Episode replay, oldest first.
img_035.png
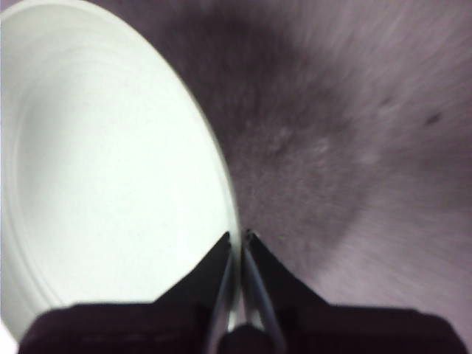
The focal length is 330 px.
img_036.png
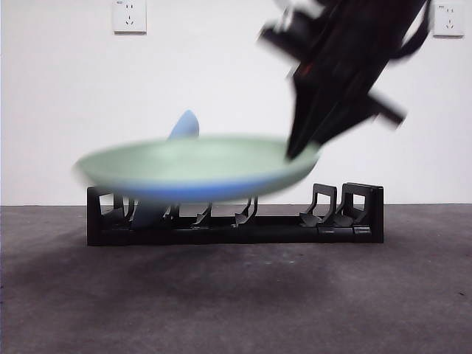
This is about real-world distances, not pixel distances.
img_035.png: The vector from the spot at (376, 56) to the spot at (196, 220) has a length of 125 mm.
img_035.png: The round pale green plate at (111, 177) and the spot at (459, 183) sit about 175 mm from each other.
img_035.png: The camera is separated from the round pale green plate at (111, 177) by 176 mm.
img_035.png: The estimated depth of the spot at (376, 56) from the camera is 174 mm.
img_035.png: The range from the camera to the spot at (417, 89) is 168 mm.
